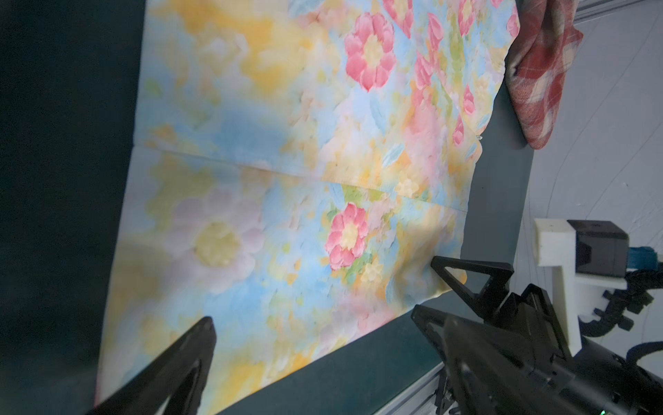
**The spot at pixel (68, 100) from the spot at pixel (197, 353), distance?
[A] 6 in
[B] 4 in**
B

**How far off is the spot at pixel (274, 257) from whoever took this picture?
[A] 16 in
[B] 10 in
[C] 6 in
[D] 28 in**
C

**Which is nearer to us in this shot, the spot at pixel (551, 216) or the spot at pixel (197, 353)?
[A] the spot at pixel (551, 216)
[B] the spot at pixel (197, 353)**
B

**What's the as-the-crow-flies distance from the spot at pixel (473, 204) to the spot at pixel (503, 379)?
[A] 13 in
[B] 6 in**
A

